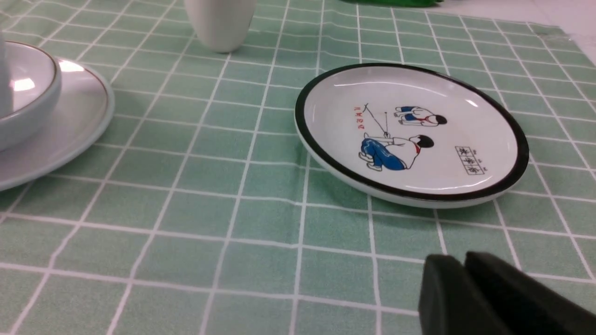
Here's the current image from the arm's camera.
<question>Let me know the depth of the plate at 70,121.</question>
<answer>around 33.4 centimeters</answer>
<question>Is the point at 439,262 further away from the camera than the point at 6,158? Return a boolean.</question>
<answer>false</answer>
<question>What distance separates the point at 453,298 from the camera?</question>
<answer>around 8.7 centimeters</answer>
<question>How far into the scene is the point at 10,135, counting from the camera?</question>
<answer>around 27.3 centimeters</answer>
